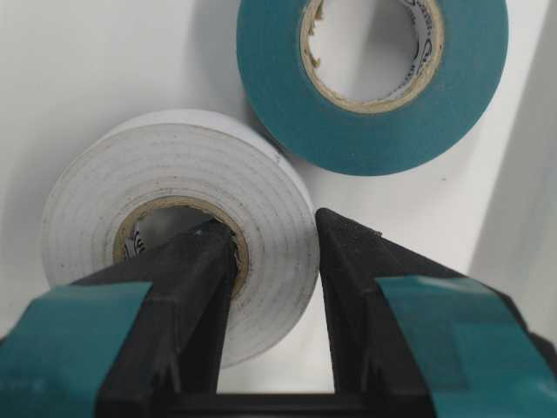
how far past the spot at (166, 276) is the spot at (260, 286), depth-wise
Give it in m. Use a full sentence.
How much farther the spot at (260, 286) is than the spot at (166, 276) from the camera: 0.039 meters.
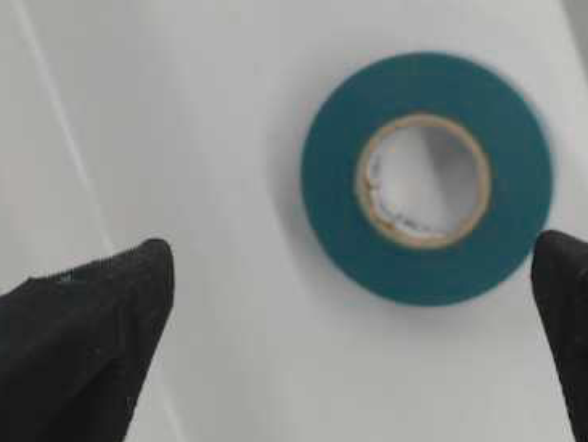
how far past the spot at (5, 354) is the case floor at (150, 85), depth-wise
Give it in m. Use a full sentence.
How much farther the case floor at (150, 85) is than the spot at (5, 354) from the camera: 0.210 meters.
